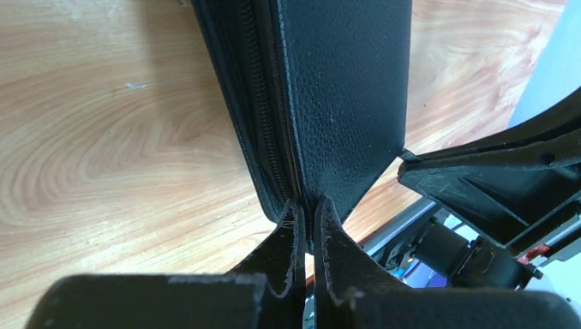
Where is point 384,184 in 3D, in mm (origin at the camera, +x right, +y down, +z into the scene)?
(90, 19, 351)

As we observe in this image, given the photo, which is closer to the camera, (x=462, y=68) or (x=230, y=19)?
(x=230, y=19)

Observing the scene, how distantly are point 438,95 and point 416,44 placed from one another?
0.302 feet

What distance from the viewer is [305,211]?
129mm

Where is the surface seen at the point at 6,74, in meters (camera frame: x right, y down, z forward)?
(-0.080, -0.025, 0.108)

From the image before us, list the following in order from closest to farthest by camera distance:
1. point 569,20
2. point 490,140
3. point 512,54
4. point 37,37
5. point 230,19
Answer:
point 37,37 < point 230,19 < point 490,140 < point 512,54 < point 569,20

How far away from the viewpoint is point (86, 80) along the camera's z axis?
12.3 cm

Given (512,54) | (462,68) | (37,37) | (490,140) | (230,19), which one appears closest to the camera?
(37,37)

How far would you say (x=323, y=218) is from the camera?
0.374ft

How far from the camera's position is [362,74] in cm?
17.5

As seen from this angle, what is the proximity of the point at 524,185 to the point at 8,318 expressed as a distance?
25.2cm

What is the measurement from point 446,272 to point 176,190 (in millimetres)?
430

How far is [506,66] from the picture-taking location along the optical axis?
45.9 cm

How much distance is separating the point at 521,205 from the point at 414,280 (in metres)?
0.420

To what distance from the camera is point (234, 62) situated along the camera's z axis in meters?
0.138

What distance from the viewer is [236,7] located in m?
0.124

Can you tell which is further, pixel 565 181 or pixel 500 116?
pixel 500 116

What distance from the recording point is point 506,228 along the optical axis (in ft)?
0.723

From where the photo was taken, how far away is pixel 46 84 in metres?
0.116

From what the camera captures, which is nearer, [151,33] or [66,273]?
[151,33]

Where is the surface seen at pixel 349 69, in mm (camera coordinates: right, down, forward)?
(26, -42, 164)

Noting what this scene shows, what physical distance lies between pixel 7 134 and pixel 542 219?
247mm

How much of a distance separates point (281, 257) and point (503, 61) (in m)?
0.467
